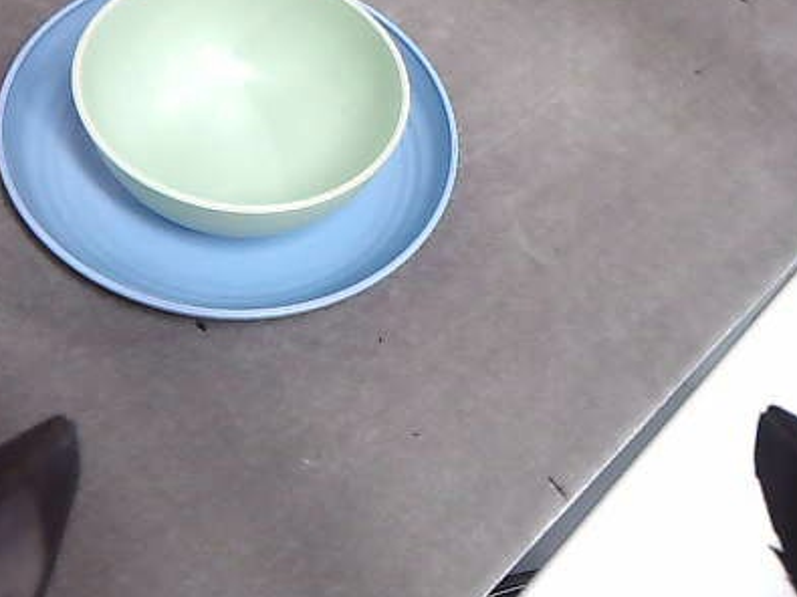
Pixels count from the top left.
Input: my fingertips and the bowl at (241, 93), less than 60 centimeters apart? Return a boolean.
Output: true
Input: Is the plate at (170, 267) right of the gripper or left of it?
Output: left
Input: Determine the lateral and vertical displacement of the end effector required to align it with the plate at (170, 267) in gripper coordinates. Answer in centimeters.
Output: left: 10.6, down: 8.3
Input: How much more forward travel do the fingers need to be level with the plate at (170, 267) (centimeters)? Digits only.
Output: 24.7
